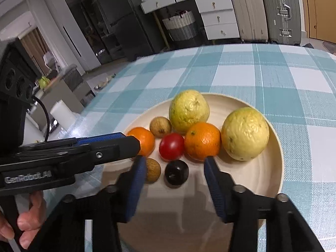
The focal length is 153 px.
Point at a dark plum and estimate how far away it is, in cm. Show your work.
Position in the image: (176, 172)
Opposite edges: (164, 174), (189, 174)
Span in the image = 189 - 164 = 25 px
True span ≈ 2.4 cm
Distance from the camera = focal length * true span / span in the image = 153 * 2.4 / 25 = 14.7 cm
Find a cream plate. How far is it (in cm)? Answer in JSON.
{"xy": [262, 174], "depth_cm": 12.8}
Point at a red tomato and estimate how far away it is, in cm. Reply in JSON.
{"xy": [171, 146], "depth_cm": 16.4}
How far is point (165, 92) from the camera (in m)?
0.278
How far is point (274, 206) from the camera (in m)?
0.062
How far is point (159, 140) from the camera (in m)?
0.201
